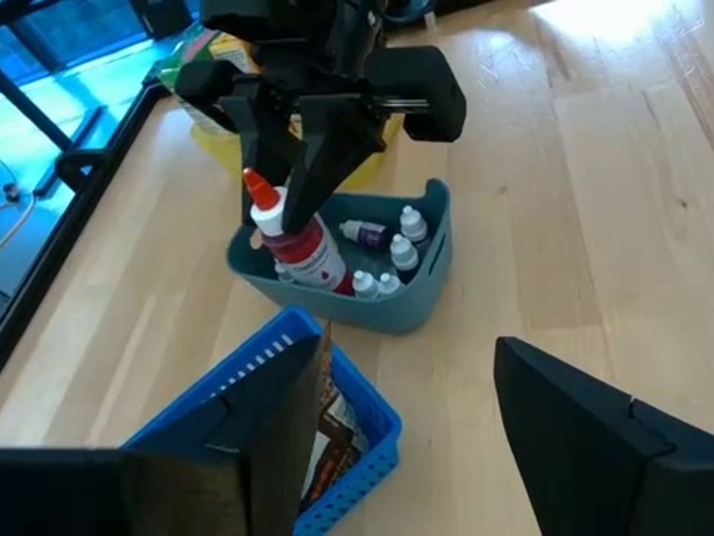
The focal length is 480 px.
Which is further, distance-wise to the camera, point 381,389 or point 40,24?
point 40,24

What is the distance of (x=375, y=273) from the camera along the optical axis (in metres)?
0.37

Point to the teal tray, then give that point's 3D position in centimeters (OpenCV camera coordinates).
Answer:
[394,304], at (2.3, 2.2, 29.7)

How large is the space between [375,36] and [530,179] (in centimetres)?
16.4

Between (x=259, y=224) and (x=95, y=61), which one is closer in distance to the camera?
(x=259, y=224)

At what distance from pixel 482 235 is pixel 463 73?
22.3 centimetres

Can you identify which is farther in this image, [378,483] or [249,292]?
[249,292]

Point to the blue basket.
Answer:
[345, 410]

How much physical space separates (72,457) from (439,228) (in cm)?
28.2

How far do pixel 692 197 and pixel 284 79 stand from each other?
0.912 ft

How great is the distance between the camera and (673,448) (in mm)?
59

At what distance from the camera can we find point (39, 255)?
53.2 centimetres

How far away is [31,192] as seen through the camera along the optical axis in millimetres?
2779

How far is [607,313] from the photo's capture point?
29.1 cm

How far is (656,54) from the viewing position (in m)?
0.41

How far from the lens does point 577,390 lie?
7.6cm

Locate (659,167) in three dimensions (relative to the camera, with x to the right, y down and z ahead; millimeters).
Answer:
(218, -72, 342)

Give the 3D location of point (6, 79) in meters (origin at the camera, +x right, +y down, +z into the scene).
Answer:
(-1.888, -1.015, 2.602)

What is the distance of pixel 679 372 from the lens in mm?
257
